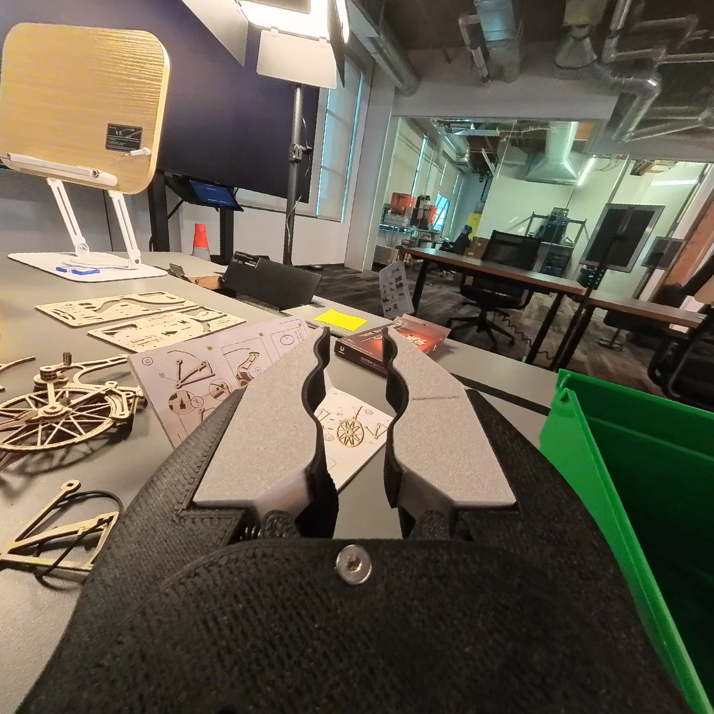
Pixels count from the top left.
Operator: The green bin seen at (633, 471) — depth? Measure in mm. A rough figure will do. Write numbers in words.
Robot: one hundred ninety-nine millimetres
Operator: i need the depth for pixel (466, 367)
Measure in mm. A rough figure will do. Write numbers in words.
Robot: four hundred forty-seven millimetres
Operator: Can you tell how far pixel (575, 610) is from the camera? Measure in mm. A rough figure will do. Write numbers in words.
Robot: forty-six millimetres
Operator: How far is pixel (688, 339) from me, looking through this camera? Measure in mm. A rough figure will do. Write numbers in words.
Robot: one thousand four hundred three millimetres
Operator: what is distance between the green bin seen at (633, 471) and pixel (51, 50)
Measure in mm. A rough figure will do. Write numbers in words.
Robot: nine hundred fifty-six millimetres
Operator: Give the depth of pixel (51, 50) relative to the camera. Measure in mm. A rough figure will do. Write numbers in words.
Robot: four hundred ninety-nine millimetres
